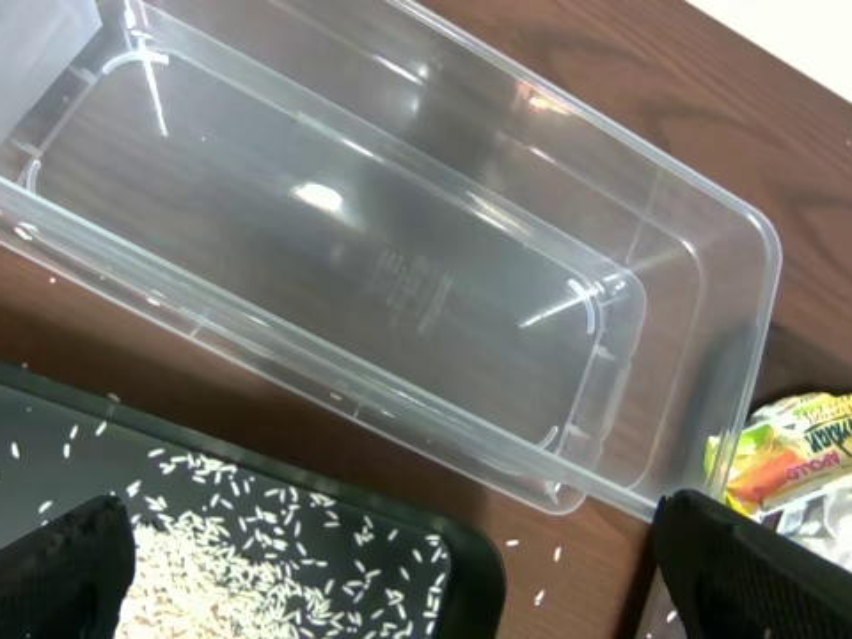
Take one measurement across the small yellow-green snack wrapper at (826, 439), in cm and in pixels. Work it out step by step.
Real size ≈ 5.0 cm
Edge pixels: (810, 394), (842, 484)
Size in the image = √((842 − 810)² + (484 − 394)²) = 96 px
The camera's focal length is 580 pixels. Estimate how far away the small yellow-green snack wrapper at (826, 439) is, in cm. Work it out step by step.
Depth = focal length × real size ÷ size in the image = 580 × 5.0 ÷ 96 = 30.2 cm
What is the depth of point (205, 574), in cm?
24.5
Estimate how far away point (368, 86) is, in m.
0.288
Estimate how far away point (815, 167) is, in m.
0.382
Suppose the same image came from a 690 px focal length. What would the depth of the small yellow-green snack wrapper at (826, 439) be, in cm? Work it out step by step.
Depth = focal length × real size ÷ size in the image = 690 × 5.0 ÷ 96 = 35.9 cm
